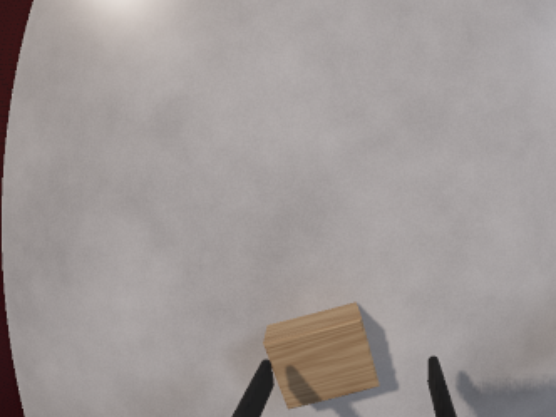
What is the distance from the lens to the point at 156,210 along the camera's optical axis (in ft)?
0.524

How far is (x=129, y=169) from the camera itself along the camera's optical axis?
0.159 m

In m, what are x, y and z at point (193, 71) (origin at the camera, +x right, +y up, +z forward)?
(-0.034, 0.053, 0.154)

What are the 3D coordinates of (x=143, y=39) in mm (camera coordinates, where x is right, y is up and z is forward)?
(-57, 68, 154)

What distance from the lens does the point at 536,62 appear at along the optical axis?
142 mm

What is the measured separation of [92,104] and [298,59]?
8.5 cm

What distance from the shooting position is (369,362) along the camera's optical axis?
0.458 ft

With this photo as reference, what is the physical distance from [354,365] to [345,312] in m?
0.020

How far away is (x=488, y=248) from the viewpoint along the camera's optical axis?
151 millimetres

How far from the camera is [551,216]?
0.148 meters

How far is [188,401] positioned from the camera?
167 mm

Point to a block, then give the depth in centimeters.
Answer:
(320, 355), 14.1 centimeters

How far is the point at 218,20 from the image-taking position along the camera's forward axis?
0.151m
